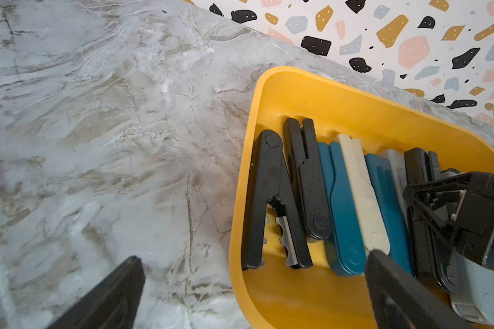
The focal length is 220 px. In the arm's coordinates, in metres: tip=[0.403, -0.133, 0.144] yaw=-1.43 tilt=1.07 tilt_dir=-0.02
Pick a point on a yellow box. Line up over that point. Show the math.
Yellow box: at (285, 297)
Spot straight below the gripper: (208, 280)
Offset right in the image ≈ 0.072 m
Offset up in the image ≈ -0.012 m
Image right, in the arm's axes = (cos(yaw), sin(yaw)) = (cos(-1.43), sin(-1.43)) = (0.140, -0.990)
Image up, in the arm's axes = (-sin(yaw), cos(yaw)) = (0.990, 0.140)
Move = offset right × image right + offset up × image up = 0.072 × (0.140, -0.990) + (-0.012) × (0.990, 0.140) = (-0.002, -0.073) m
New position = tip + move = (0.403, -0.133) + (-0.002, -0.073) = (0.401, -0.206) m
Distance to move = √((-0.002)² + (-0.073)²) = 0.073 m
Lined up before moving (within 0.02 m)? 0.073 ≥ 0.02, so no
